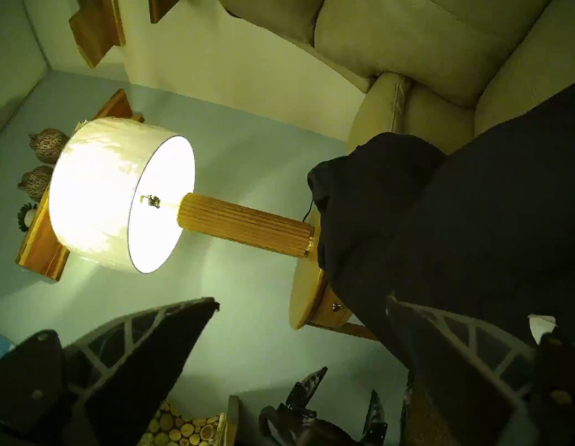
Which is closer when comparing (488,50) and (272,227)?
(488,50)

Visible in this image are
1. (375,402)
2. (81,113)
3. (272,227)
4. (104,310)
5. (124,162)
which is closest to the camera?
(375,402)

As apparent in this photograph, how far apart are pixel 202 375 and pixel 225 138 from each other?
114.3 centimetres

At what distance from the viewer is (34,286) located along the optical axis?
1008 millimetres

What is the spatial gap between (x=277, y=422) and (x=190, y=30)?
1.48 meters

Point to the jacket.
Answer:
(503, 211)

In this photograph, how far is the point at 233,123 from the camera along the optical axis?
1.49 m

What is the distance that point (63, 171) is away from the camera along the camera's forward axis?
2.074 ft

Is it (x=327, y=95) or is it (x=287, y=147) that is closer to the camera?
(x=327, y=95)

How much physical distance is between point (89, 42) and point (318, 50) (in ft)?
3.75

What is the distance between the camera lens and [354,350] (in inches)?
44.12

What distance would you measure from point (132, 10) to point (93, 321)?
54.79 inches

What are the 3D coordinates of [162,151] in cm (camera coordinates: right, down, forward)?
(-39.3, -22.6, 83.1)

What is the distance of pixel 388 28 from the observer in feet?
1.43

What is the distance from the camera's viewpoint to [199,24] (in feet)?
3.65

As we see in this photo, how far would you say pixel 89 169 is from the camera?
64.1 cm

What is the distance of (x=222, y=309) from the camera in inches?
43.63

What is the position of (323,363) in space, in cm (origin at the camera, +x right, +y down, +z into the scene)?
(14.8, 58.9, 108.1)
